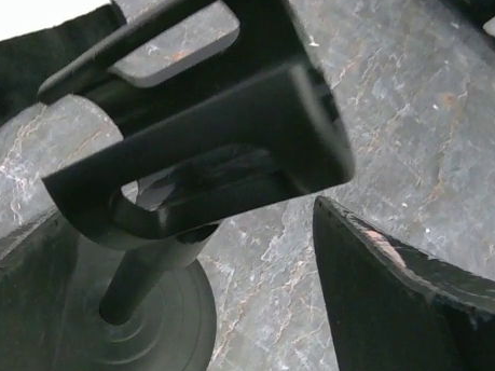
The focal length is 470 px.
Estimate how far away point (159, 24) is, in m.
0.080
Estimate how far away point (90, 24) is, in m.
0.309
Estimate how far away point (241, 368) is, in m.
0.253
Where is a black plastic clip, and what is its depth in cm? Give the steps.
Position in the image: (265, 165)
Edge pixels: (132, 22), (226, 217)
Span in the image = sqrt((226 - 132)^2 + (217 - 22)^2) = 216 px
True span: about 4.3 cm
Depth = focal length * true span / span in the image = 470 * 4.3 / 216 = 9.4 cm
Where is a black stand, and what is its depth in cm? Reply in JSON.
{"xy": [246, 93], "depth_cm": 7.9}
